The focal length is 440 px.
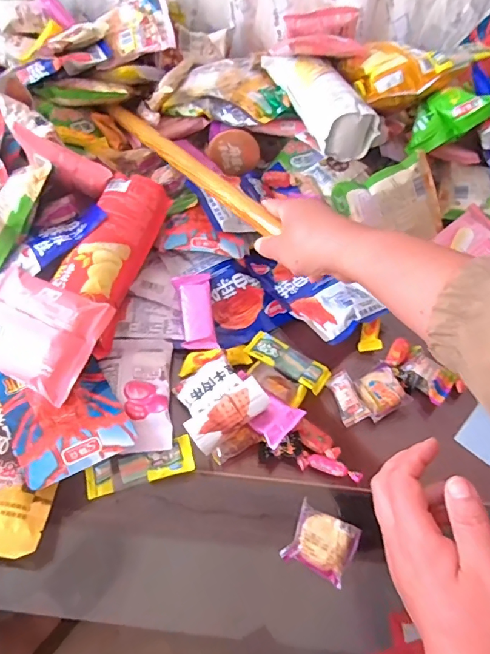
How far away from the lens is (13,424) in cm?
41.4

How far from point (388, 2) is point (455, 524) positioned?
2.445 ft

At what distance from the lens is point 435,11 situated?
0.684m

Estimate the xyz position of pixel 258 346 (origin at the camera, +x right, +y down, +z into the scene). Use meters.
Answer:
(0.016, 0.022, 0.517)

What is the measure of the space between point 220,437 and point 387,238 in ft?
0.741

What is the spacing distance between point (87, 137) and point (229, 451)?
0.471m

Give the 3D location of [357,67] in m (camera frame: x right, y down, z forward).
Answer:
(0.158, -0.365, 0.623)

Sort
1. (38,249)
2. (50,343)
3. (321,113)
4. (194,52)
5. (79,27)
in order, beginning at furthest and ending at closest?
(194,52) → (79,27) → (321,113) → (38,249) → (50,343)

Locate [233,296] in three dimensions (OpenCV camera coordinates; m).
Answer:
(-0.014, -0.037, 0.536)

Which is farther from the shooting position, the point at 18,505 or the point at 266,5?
the point at 266,5

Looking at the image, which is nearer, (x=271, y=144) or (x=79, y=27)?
(x=79, y=27)

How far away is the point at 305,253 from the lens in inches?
15.32

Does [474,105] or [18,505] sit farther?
[474,105]

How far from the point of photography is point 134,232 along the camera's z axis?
1.646ft

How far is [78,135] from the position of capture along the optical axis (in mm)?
610

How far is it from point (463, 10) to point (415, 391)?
60.7cm

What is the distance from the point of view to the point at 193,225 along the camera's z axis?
21.80 inches

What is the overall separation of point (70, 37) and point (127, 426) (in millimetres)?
542

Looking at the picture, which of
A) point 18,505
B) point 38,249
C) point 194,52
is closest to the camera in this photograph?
point 18,505

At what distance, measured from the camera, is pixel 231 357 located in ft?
1.632

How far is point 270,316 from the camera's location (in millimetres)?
555

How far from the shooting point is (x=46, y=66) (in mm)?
598

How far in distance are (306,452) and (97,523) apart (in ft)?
1.680
